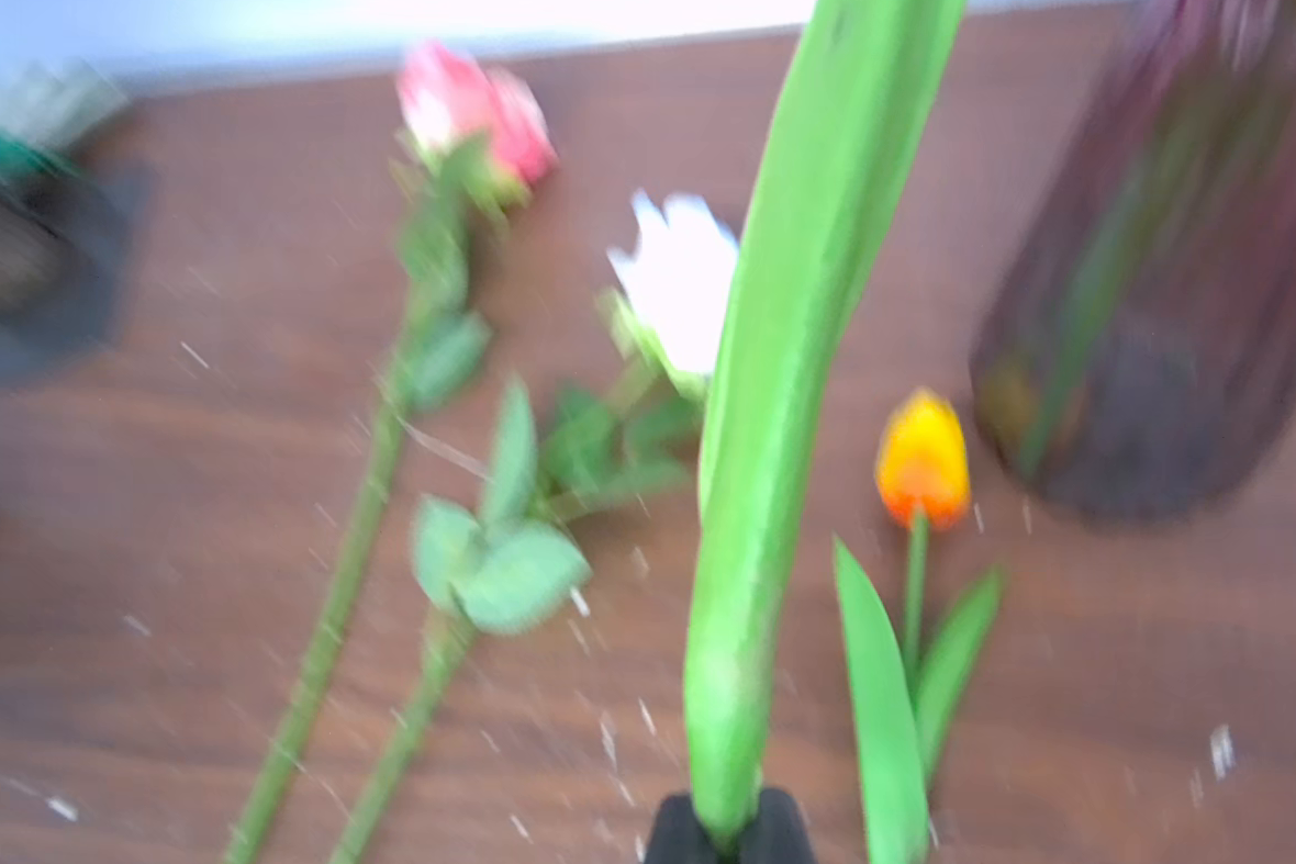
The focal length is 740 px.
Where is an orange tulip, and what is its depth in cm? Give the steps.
Pixel: (919, 475)
Endpoints: (912, 395), (927, 517)
Span in the image = sqrt((927 - 912)^2 + (517 - 395)^2) = 123 px
True span ≈ 4.7 cm
Depth = focal length * true span / span in the image = 740 * 4.7 / 123 = 28.3 cm
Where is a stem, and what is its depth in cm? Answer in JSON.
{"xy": [451, 636], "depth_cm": 31.0}
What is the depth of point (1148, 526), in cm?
27.8
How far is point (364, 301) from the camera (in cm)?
42.2
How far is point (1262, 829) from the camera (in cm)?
23.0
